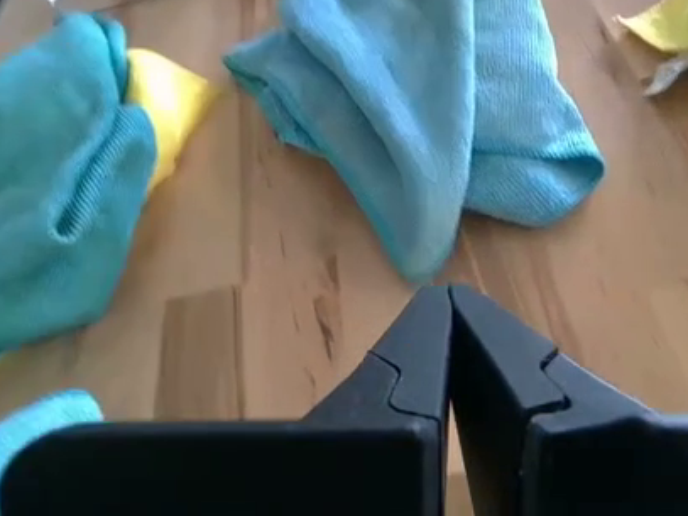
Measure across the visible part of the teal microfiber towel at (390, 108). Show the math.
Real span ≈ 13.7 cm
Edge pixels: (302, 148), (551, 36)
Span in pixels = sqrt((551 - 302)^2 + (148 - 36)^2) = 273 px
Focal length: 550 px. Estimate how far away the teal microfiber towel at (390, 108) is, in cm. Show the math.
Distance = focal length * real span / span in pixels = 550 * 13.7 / 273 = 27.6 cm
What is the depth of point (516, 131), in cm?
25.3
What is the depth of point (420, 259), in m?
0.239
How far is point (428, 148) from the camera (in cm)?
24.0
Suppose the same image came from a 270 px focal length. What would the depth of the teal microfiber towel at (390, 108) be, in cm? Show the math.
Distance = focal length * real span / span in pixels = 270 * 13.7 / 273 = 13.5 cm
